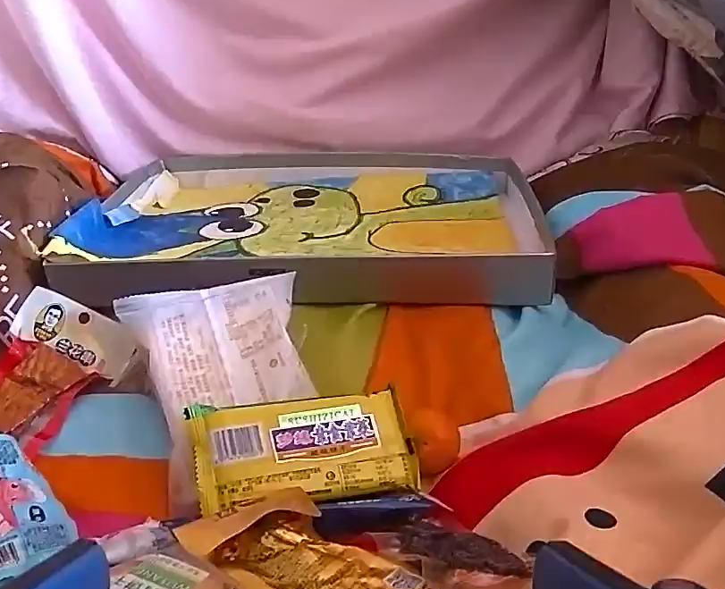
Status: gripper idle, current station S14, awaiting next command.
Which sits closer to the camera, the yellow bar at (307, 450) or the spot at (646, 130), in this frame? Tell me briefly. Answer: Closer: the yellow bar at (307, 450)
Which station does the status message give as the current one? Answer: Station S14
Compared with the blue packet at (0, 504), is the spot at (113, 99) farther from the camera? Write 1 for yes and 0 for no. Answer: 1
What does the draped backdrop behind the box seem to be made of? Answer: It seems to be made of soft fabric.
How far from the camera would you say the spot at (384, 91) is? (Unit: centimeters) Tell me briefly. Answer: Depth: 64.4 cm.
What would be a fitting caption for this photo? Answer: Assorted packaged snacks lie on a colourful patterned cloth in front of a shallow box with a cartoon picture inside.
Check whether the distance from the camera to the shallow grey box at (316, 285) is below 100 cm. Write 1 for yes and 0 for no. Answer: 1
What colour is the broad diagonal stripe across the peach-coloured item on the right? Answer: The stripe is red.
